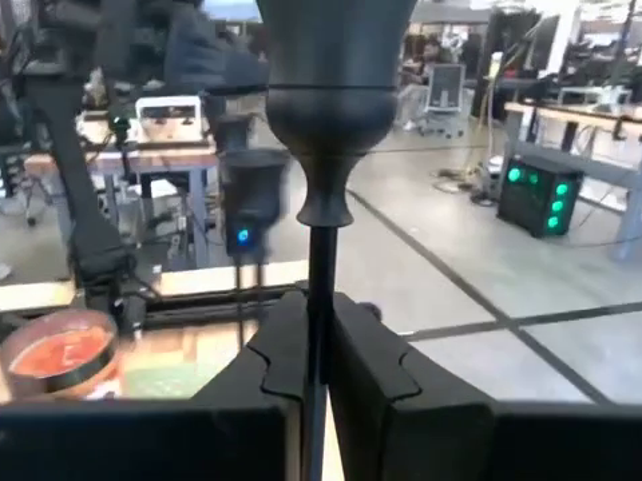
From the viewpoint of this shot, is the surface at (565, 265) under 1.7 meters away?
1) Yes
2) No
2
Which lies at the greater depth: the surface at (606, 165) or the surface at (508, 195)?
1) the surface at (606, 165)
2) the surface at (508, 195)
2
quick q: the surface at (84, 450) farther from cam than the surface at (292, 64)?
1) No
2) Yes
1
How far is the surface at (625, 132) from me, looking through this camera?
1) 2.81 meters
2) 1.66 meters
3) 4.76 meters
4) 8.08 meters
1
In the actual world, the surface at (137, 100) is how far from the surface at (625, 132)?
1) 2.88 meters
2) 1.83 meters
1
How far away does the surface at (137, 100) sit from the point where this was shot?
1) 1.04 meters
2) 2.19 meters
2
